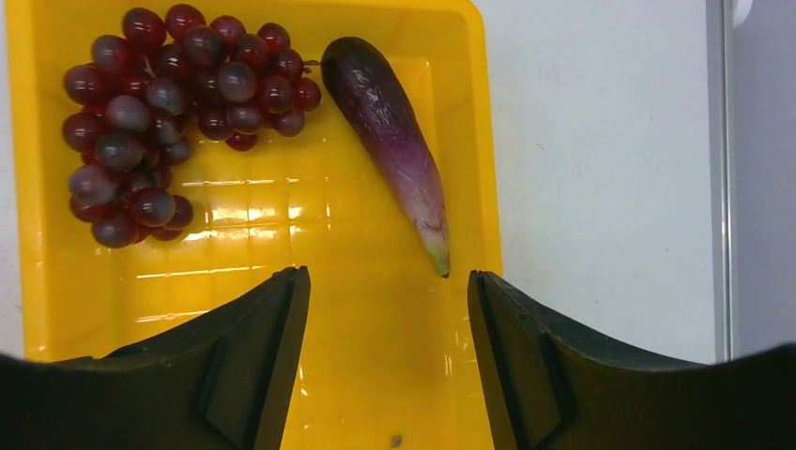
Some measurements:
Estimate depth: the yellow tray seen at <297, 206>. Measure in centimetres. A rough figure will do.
28 centimetres
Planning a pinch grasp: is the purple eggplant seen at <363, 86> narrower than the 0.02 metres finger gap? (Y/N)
N
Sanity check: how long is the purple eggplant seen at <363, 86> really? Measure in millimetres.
138 millimetres
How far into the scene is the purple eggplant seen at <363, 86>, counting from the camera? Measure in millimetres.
251 millimetres
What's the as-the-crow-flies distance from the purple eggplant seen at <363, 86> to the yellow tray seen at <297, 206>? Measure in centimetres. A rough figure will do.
9 centimetres
